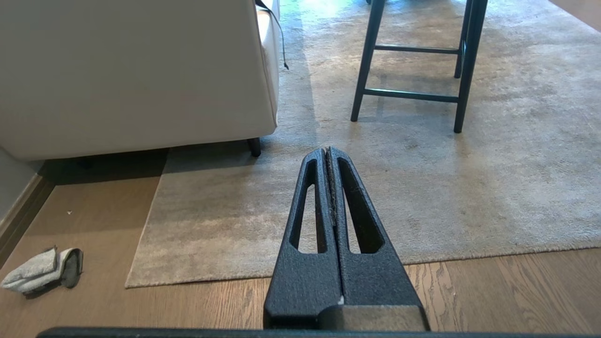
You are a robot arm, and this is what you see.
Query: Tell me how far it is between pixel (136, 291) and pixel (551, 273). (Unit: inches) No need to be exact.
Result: 42 inches
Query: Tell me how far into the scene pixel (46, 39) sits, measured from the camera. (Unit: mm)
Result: 689 millimeters
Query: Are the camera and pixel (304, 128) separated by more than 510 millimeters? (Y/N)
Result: Y
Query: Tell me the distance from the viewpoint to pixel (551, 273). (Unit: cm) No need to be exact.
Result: 75 centimeters
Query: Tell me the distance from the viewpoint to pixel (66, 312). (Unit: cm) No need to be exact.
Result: 79 centimeters
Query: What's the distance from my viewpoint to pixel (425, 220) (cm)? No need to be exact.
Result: 86 centimeters
